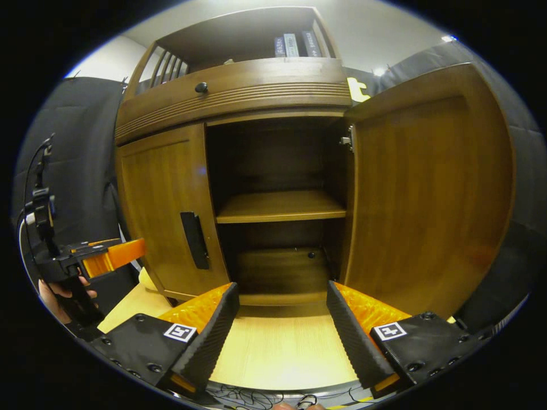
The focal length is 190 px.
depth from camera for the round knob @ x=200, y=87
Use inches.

Approx. 10.4in.

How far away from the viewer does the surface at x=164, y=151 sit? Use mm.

Approx. 313mm.

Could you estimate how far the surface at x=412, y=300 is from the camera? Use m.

Approx. 0.130m.

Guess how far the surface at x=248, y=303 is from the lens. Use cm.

Approx. 45.4cm.

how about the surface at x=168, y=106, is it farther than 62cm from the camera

No.

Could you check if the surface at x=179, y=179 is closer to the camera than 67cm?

Yes.

